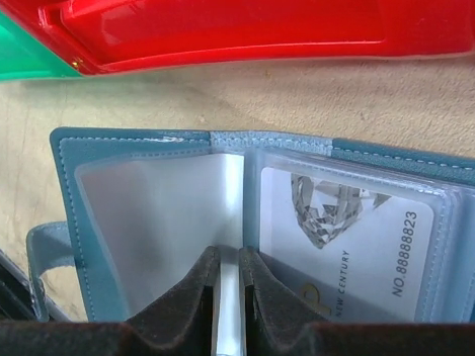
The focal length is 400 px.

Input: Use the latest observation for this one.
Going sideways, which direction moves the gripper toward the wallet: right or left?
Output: left
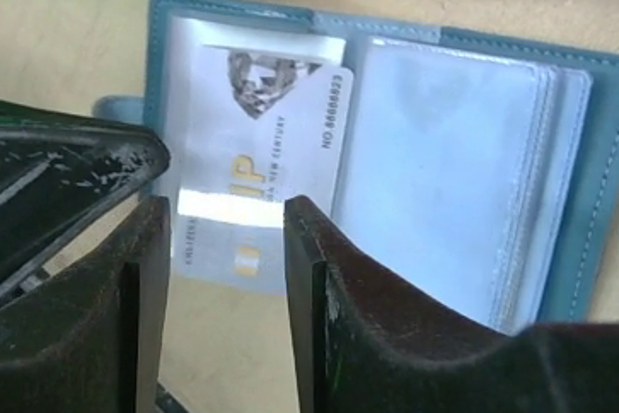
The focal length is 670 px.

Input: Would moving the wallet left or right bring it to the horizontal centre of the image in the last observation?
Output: left
